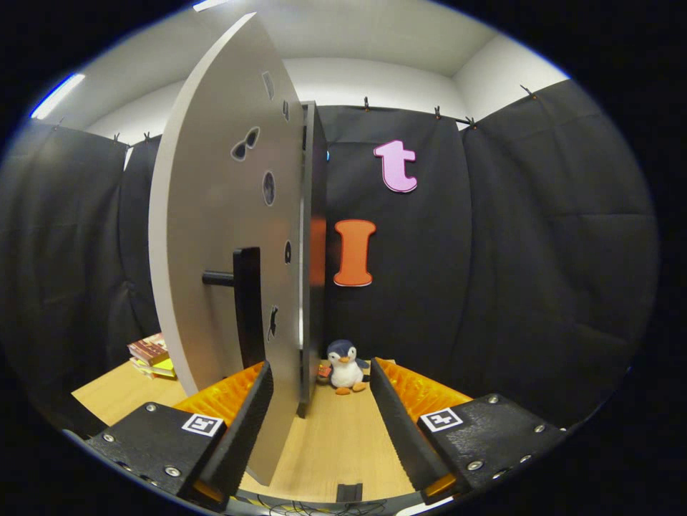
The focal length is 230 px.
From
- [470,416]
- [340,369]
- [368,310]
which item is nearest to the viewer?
[470,416]

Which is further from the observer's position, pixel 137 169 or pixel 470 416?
pixel 137 169

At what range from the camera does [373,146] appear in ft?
3.113

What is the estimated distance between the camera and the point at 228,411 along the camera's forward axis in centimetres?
7.7

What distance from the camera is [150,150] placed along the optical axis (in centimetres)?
82.8

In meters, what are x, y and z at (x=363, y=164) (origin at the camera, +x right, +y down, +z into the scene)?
(0.098, -0.472, 0.961)

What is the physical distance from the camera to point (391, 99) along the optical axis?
3.195 ft

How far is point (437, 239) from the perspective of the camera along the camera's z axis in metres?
0.961

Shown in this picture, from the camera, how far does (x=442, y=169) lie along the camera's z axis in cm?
92.9

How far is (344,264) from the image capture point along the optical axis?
1011 mm

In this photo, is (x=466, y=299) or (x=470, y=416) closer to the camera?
(x=470, y=416)

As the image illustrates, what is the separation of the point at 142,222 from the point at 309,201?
105.1 cm

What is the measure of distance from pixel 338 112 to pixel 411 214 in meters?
0.674

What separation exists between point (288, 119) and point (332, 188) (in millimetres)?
632

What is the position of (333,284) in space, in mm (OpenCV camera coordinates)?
(-44, 131, 1020)

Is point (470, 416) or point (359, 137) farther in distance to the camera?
point (359, 137)

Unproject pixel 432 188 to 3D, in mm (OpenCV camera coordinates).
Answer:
(396, -351, 940)

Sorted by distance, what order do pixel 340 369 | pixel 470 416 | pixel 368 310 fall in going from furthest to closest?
pixel 368 310, pixel 340 369, pixel 470 416

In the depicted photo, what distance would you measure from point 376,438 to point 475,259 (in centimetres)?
92.7

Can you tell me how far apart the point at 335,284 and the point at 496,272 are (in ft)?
2.450

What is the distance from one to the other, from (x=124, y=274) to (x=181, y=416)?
131.7 centimetres

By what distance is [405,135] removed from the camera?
92.9cm

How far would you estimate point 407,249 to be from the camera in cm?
98.1
